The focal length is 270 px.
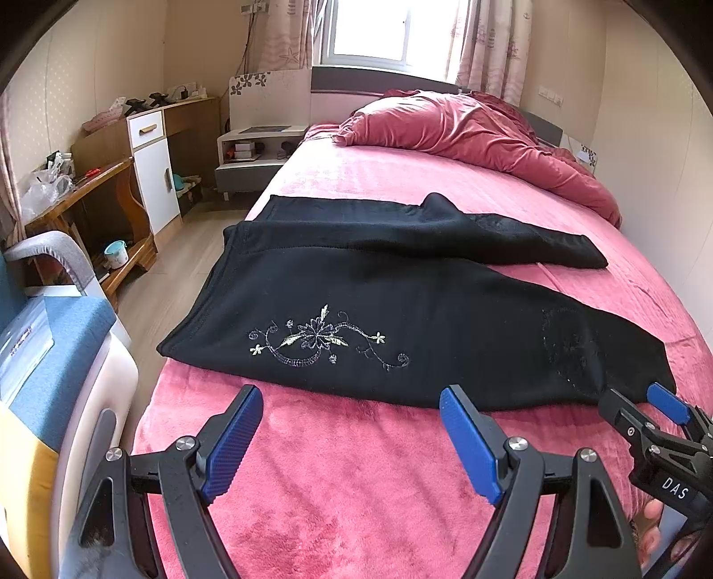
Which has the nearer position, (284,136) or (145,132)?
(145,132)

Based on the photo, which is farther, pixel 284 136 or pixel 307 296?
pixel 284 136

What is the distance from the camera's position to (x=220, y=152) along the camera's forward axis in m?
1.362

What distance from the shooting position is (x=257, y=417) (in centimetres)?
10.5

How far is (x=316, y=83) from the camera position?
1252 millimetres

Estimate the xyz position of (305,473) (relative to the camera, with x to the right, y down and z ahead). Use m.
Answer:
(-0.035, 0.133, 0.193)

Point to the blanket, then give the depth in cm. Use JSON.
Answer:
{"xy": [356, 490], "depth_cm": 18.6}

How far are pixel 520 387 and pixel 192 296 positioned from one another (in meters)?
1.082

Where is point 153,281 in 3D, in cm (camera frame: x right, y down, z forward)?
(-87.0, -12.7, 99.9)

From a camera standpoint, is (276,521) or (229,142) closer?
(276,521)

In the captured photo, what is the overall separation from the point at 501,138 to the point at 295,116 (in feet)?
4.057

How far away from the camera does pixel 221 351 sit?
259 millimetres

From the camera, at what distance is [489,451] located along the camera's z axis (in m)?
0.068

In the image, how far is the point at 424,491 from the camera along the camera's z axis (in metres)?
0.187

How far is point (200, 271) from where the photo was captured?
1071 mm

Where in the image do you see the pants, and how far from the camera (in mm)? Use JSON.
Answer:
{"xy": [401, 311], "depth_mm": 307}

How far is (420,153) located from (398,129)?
0.432 ft

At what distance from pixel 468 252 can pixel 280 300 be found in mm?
278

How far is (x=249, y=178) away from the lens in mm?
1407
